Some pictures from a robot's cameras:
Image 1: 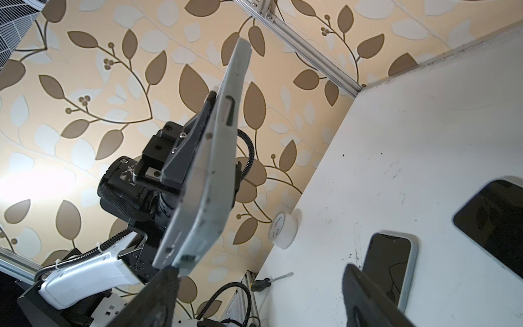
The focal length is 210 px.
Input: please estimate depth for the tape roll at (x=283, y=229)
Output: The camera is 600 millimetres from the tape roll at (x=283, y=229).
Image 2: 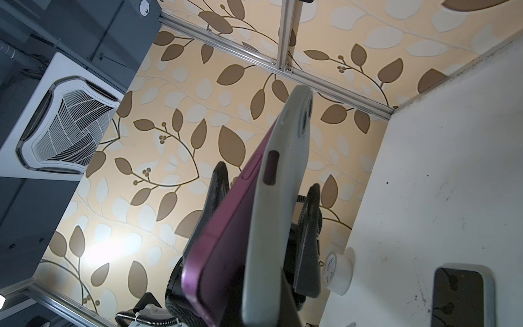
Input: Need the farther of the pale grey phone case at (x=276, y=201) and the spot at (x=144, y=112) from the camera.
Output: That would be the spot at (x=144, y=112).
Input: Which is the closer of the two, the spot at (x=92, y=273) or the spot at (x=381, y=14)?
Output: The spot at (x=381, y=14), it seems.
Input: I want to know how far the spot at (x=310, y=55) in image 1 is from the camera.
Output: Somewhere near 734 millimetres.
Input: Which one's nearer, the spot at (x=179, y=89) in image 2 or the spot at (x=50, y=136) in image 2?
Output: The spot at (x=179, y=89) in image 2 is nearer.
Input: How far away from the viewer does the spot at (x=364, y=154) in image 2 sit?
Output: 771 millimetres.
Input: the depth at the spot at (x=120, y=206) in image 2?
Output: Estimated at 769 millimetres.
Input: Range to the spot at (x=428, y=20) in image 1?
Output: The camera is 440 millimetres from the spot at (x=428, y=20) in image 1.
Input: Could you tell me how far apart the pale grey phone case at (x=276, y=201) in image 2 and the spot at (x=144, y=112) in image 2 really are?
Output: That's roughly 888 millimetres.
